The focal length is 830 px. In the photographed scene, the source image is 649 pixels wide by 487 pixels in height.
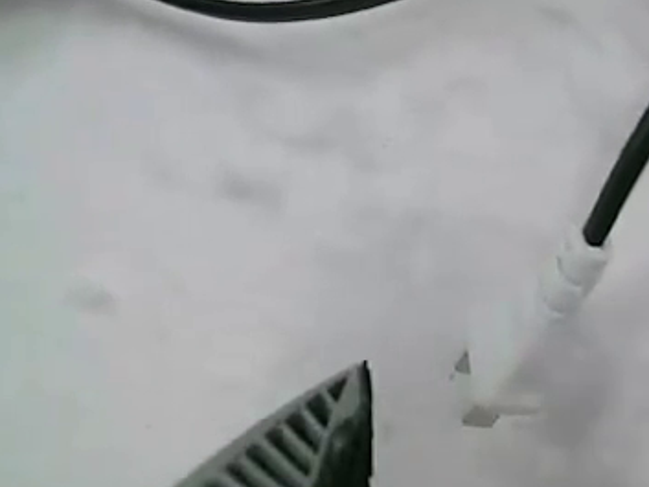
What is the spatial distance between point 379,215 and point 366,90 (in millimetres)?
27

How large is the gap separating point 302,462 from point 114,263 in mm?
144

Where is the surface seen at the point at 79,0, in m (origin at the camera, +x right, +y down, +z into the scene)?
(-0.061, -0.061, 0.219)

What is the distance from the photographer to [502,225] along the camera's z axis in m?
0.162

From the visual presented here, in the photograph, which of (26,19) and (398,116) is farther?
(26,19)

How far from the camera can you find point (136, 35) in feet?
0.689

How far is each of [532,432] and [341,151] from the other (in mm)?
73

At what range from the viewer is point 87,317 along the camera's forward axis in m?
0.253

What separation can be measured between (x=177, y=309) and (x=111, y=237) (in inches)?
1.11

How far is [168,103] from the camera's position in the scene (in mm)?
209

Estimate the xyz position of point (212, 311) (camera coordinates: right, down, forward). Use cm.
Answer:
(-2.9, 1.8, 21.9)

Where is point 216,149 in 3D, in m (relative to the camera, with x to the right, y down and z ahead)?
(-0.026, -0.023, 0.204)

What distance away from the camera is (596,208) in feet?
0.439

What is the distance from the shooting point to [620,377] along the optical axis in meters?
0.154

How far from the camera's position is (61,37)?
8.94 inches

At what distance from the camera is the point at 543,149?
153mm

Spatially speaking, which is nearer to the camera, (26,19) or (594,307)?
(594,307)

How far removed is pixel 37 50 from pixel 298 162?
9.0cm

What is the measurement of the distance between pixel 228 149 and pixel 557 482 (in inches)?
4.18

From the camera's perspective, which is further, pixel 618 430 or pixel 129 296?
pixel 129 296

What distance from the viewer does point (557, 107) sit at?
5.87 inches
